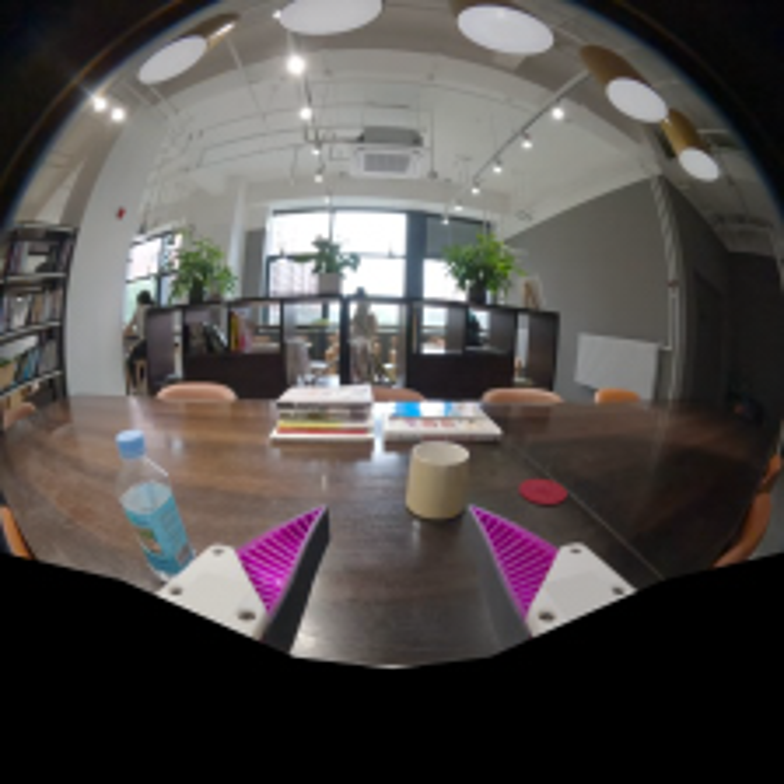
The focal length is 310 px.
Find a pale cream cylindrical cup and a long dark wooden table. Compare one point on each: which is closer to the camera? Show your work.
Pale cream cylindrical cup: pixel (439, 481), depth: about 38.7 cm
Long dark wooden table: pixel (351, 491), depth: about 47.0 cm
Comparison: 38.7 < 47.0
Closer: pale cream cylindrical cup
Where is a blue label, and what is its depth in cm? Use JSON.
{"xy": [152, 512], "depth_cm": 19.6}
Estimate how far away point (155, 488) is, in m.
0.209
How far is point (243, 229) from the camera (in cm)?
521.3
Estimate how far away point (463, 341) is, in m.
1.858
